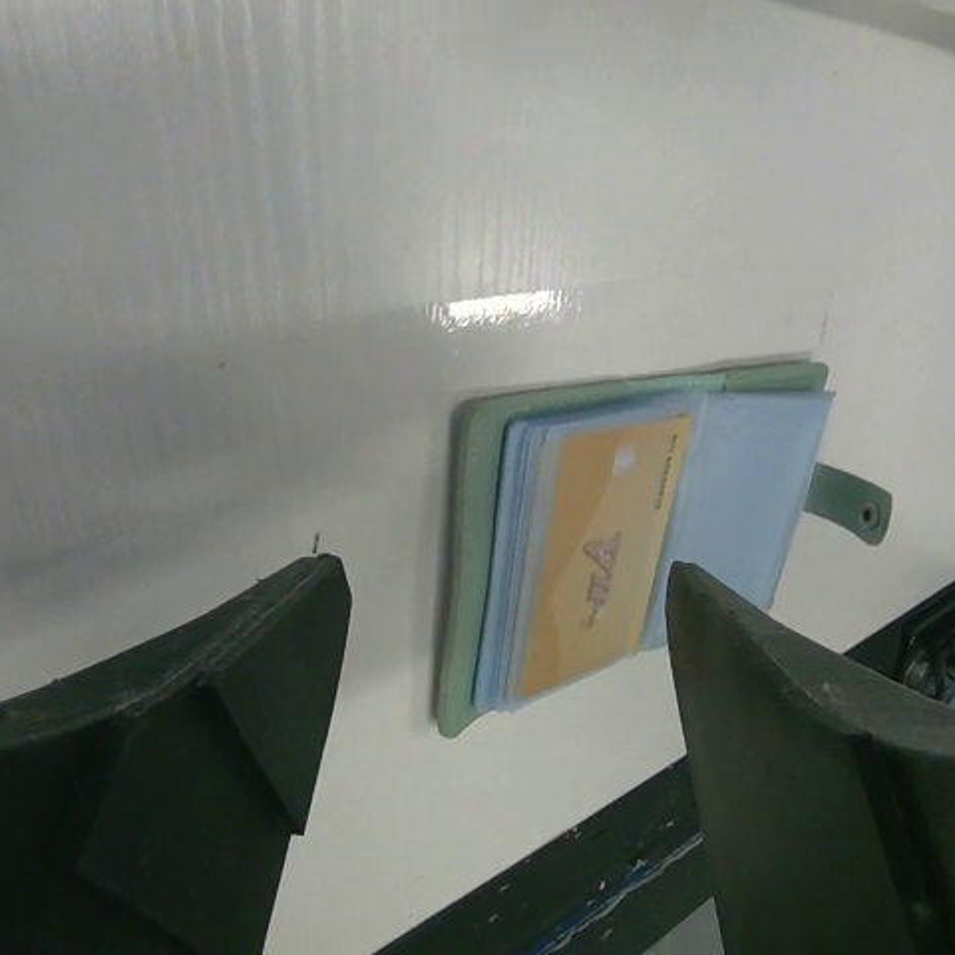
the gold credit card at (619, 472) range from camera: 22.4 cm
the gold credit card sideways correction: right by 3.0 cm
